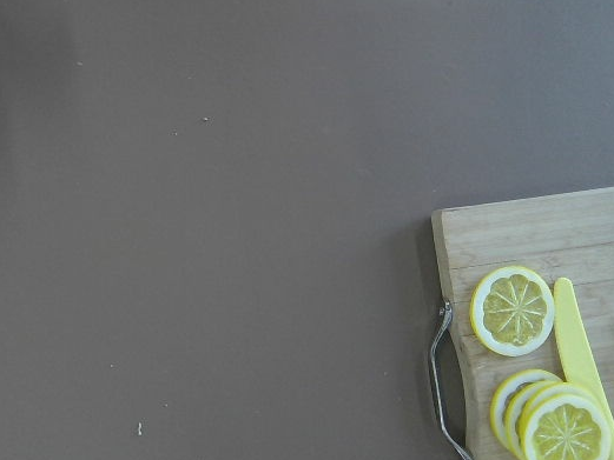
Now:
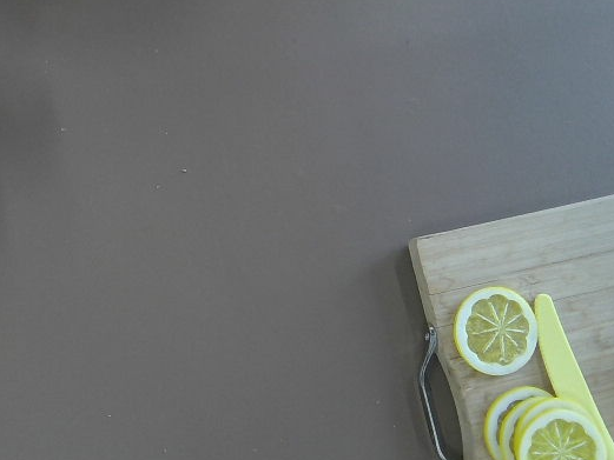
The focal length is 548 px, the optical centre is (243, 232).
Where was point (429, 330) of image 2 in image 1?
[445, 304]
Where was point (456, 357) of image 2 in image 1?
[470, 334]
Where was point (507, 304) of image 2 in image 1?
[527, 284]
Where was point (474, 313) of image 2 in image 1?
[493, 291]
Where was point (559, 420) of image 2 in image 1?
[567, 405]
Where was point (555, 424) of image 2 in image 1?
[564, 409]
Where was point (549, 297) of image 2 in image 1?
[570, 281]
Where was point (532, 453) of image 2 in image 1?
[537, 436]
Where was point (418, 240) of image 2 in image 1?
[443, 212]
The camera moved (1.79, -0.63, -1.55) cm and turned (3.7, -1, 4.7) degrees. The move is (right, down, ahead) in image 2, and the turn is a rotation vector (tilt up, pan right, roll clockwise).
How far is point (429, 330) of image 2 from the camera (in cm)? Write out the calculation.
In image 1: (445, 304)
Lens distortion: small
Without the rotation = (445, 304) rotated by (-3.7, 1, -4.7) degrees = (465, 323)
Parallax in x = 465 - 429 = 36 px
Pixels from centre = 465 - 243 = 222 px
Depth = (focal length × move right - pixels from centre × move ahead) / parallax = (548 × 1.79 - 222 × (-1.55)) / 36 = (980.92 - (-344.1)) / 36 = 1325.02 / 36 = 36.8 cm
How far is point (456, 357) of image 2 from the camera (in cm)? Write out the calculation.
In image 1: (470, 334)
Lens distortion: small
Without the rotation = (470, 334) rotated by (-3.7, 1, -4.7) degrees = (494, 352)
Parallax in x = 494 - 456 = 38 px
Pixels from centre = 494 - 243 = 251 px
Depth = (focal length × move right - pixels from centre × move ahead) / parallax = (548 × 1.79 - 251 × (-1.55)) / 38 = (980.92 - (-389.05)) / 38 = 1369.97 / 38 = 36.1 cm
